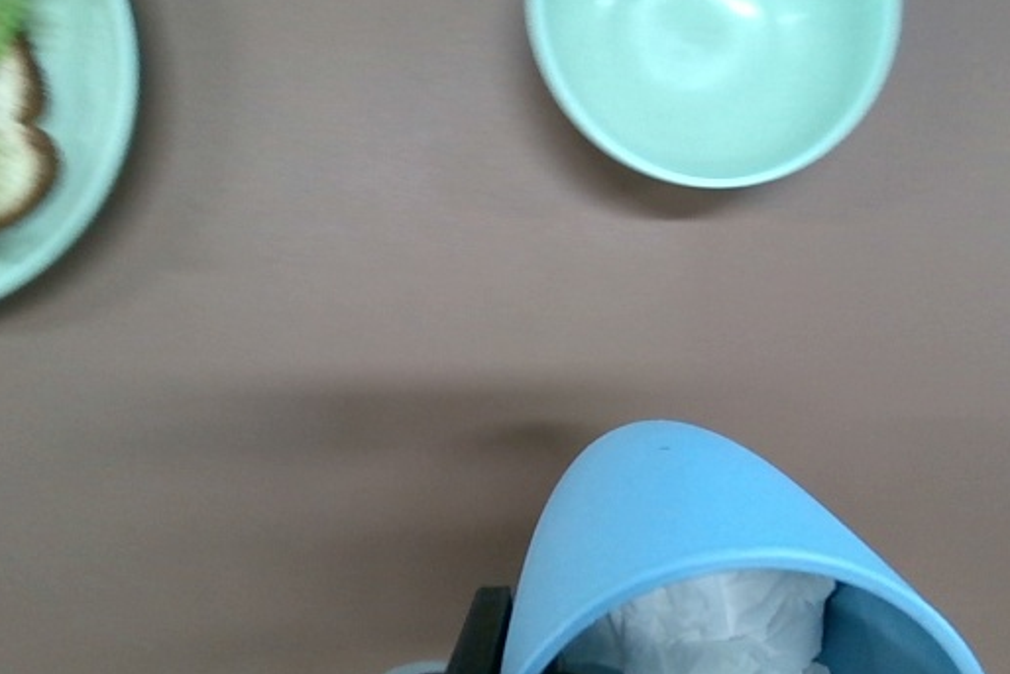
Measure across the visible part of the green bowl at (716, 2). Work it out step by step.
Real size ≈ 13.7 cm
Edge pixels: (527, 26), (898, 26)
Apparent size = 898 - 527 = 371 px
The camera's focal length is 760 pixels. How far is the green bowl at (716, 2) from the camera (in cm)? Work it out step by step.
Depth = focal length · real size / apparent size = 760 · 13.7 / 371 = 28.1 cm
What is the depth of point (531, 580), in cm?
14.2
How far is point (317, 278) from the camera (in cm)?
31.6
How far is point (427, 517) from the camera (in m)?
0.328
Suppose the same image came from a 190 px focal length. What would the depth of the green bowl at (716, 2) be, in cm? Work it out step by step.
Depth = focal length · real size / apparent size = 190 · 13.7 / 371 = 7.0 cm
